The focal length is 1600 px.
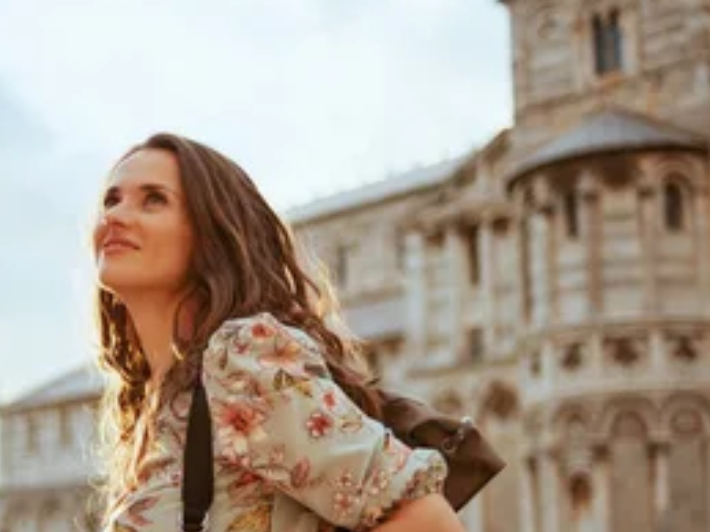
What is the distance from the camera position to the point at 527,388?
1756 inches

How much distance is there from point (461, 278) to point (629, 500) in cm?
1032

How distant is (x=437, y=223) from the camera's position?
50.7 m

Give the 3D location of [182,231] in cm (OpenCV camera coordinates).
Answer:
(-43, -9, 395)

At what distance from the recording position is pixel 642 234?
43.3m

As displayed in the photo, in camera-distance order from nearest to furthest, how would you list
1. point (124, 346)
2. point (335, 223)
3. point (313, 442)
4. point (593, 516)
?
point (313, 442) < point (124, 346) < point (593, 516) < point (335, 223)

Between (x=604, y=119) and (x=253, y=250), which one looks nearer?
(x=253, y=250)

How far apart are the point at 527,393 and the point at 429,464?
4127 centimetres

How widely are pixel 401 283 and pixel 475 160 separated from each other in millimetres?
12759

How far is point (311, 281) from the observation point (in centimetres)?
413

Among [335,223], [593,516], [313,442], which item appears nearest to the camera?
[313,442]

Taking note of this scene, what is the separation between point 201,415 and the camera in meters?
3.59

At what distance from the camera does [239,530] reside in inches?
143

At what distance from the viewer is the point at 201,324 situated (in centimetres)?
387

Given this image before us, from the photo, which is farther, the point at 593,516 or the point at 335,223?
the point at 335,223

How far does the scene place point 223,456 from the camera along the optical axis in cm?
356

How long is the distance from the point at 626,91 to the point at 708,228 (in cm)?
480

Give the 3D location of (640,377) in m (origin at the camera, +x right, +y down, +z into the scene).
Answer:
(7.33, 2.90, 42.52)

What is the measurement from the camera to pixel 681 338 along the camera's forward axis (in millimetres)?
42690

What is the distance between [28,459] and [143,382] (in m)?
68.8

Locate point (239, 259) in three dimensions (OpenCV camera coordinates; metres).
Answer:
(-0.28, -0.02, 3.90)

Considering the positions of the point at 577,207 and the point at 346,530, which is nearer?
the point at 346,530

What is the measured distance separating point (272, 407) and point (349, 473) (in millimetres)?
223
